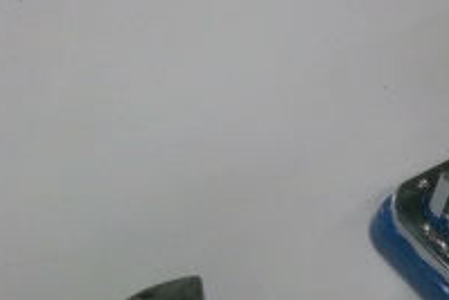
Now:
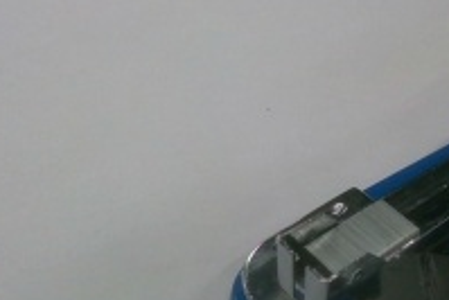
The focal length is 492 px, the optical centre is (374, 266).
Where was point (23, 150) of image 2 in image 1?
[205, 98]
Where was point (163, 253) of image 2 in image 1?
[318, 187]
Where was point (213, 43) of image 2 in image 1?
[336, 27]
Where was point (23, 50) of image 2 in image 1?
[190, 18]
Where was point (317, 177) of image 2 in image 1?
[425, 143]
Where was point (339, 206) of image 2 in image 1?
out of view
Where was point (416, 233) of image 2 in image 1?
out of view
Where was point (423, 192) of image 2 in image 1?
out of view
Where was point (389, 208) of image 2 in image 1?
out of view
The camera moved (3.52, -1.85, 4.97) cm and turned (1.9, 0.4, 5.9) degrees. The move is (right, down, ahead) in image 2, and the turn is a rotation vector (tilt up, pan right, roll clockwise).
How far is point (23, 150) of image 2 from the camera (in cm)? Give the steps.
Match in image 1: (205, 98)
Lens distortion: too large to triangulate
Estimated depth ≈ 16.0 cm
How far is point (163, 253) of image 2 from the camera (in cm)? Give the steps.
Match in image 1: (318, 187)
Lens distortion: small
Without the rotation = (318, 187) rotated by (-1.9, -0.4, -5.9) degrees = (308, 210)
Disparity in x = 308 - 163 = 145 px
Pixels from centre = 308 - 374 = -66 px
Depth = (focal length · move right - pixels from centre · move ahead) / disparity = (492 · 3.52 - (-66) · 4.97) / 145 = (1731.84 - (-328.02)) / 145 = 2059.86 / 145 = 14.2 cm
